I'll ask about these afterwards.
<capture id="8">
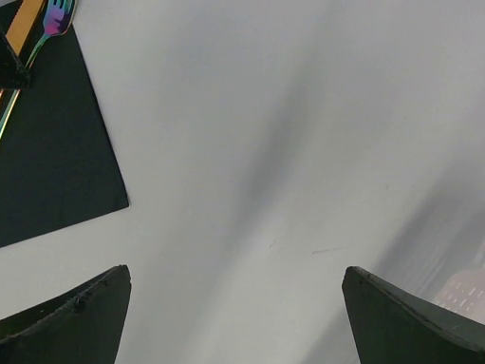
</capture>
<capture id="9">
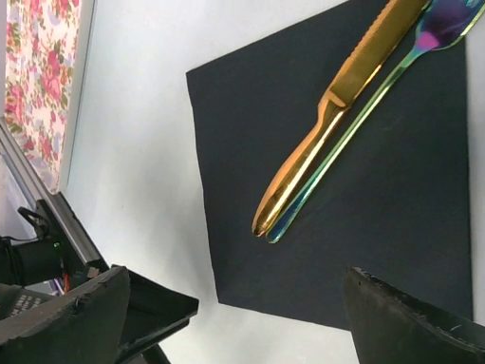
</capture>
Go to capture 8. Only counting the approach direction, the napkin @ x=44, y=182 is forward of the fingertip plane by 167 millimetres.
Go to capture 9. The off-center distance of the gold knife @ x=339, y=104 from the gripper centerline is 61 millimetres to the right.
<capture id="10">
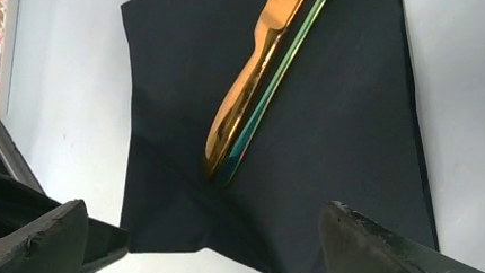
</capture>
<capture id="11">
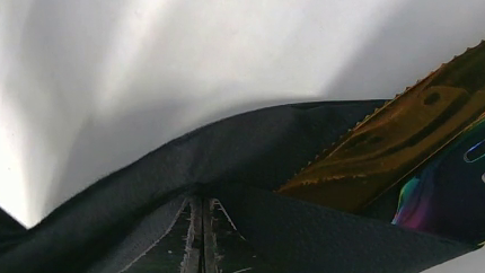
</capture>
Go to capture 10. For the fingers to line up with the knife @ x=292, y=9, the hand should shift 45 millimetres to the right.
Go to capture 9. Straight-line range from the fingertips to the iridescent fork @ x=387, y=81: 137 millimetres.
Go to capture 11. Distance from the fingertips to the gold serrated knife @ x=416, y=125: 71 millimetres.
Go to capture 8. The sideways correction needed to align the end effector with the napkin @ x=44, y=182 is 177 millimetres to the left.
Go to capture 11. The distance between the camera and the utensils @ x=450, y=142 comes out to 110 millimetres.
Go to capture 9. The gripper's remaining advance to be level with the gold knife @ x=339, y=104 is 115 millimetres.
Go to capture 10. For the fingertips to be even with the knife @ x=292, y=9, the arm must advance 121 millimetres.
